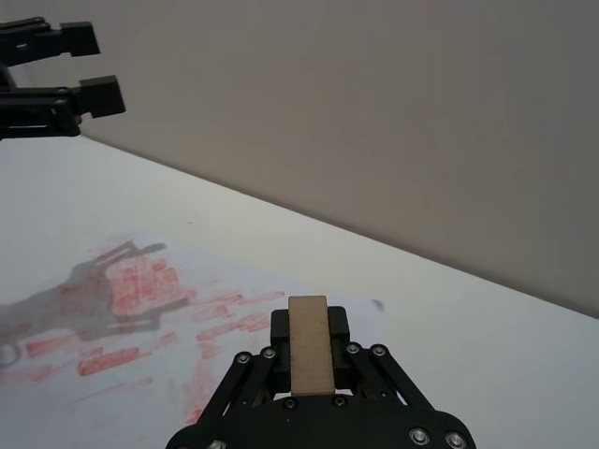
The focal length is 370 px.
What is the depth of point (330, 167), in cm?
41.1
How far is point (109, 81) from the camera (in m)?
0.203
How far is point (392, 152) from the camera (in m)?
0.361
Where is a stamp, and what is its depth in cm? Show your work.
Pixel: (309, 345)
Opposite edges: (290, 346), (331, 344)
Span in pixels = √((331 - 290)² + (346 - 344)²) = 41 px
Real span ≈ 1.6 cm
Distance = focal length · real span / span in pixels = 370 · 1.6 / 41 = 14.4 cm
